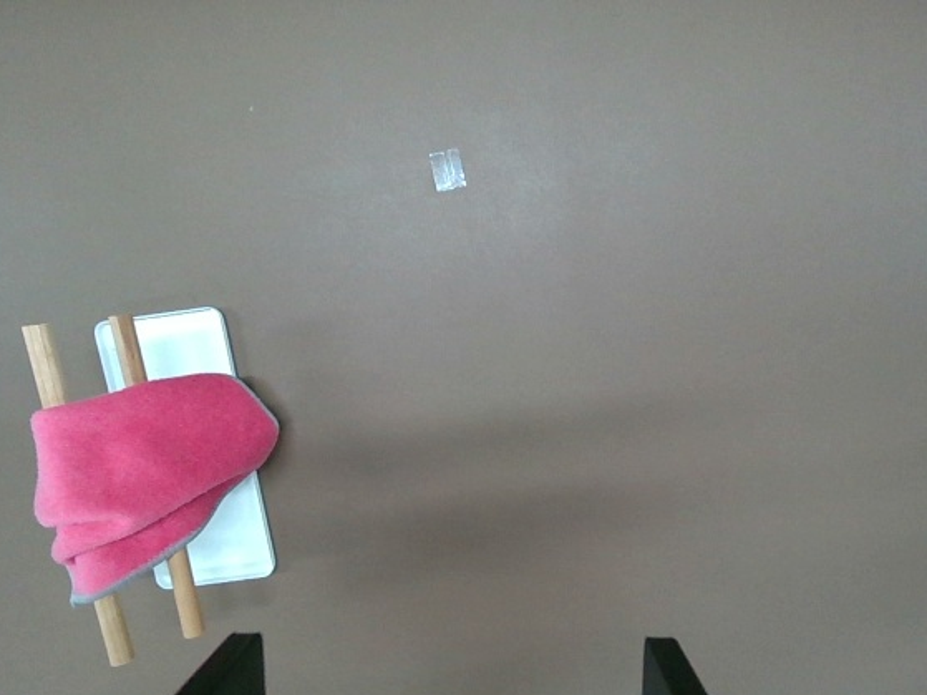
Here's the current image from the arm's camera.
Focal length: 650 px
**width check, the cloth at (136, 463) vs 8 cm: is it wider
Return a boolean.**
true

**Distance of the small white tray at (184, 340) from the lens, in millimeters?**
536 mm

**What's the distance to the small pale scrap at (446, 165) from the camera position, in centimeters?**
51.5 cm

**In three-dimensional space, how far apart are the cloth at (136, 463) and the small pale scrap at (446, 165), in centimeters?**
32.0 cm

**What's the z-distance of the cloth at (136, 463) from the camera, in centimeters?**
43.0 cm

